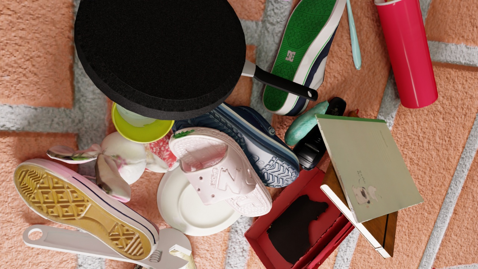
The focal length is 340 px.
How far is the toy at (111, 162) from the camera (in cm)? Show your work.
Edges: (59, 160), (169, 135)
True span parallel to the image plane: about 17.0 cm
Span in the image = sqrt((169 - 59)^2 + (160 - 135)^2) = 113 px
Distance from the camera = focal length * true span / span in the image = 340 * 17.0 / 113 = 51.2 cm
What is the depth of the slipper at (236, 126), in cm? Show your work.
Edges: (175, 121), (287, 185)
True span parallel to the image plane: about 21.8 cm
Span in the image = sqrt((287 - 175)^2 + (185 - 121)^2) = 129 px
Distance from the camera = focal length * true span / span in the image = 340 * 21.8 / 129 = 57.5 cm
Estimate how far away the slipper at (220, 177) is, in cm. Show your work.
Edges: (191, 127), (247, 216)
True span parallel to the image plane: about 16.9 cm
Span in the image = sqrt((247 - 191)^2 + (216 - 127)^2) = 105 px
Distance from the camera = focal length * true span / span in the image = 340 * 16.9 / 105 = 54.7 cm
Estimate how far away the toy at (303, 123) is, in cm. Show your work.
Edges: (285, 142), (327, 100)
True span parallel to the image plane: about 10.5 cm
Span in the image = sqrt((327 - 285)^2 + (142 - 100)^2) = 59 px
Distance from the camera = focal length * true span / span in the image = 340 * 10.5 / 59 = 60.5 cm
